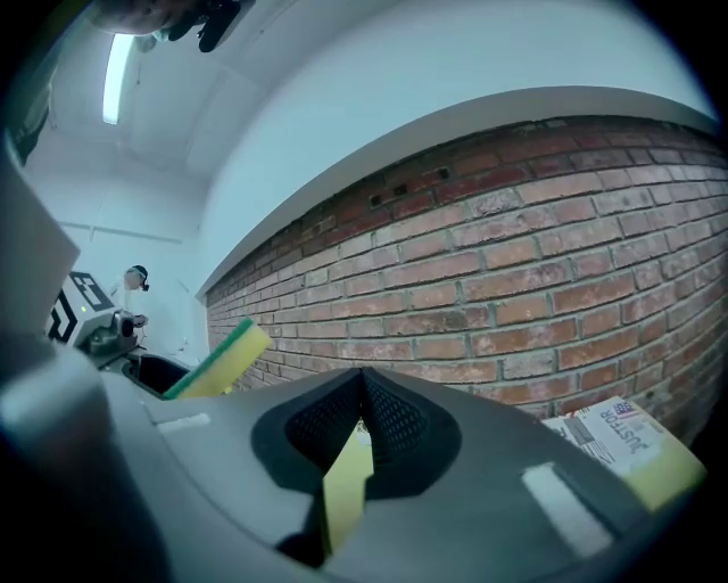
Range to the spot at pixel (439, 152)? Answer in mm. 360 mm
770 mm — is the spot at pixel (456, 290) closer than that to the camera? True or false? True
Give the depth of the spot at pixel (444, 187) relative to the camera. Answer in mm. 358 mm
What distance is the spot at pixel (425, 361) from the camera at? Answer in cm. 36 cm
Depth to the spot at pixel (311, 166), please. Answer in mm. 413 mm
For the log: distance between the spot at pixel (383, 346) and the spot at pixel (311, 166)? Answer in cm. 53 cm
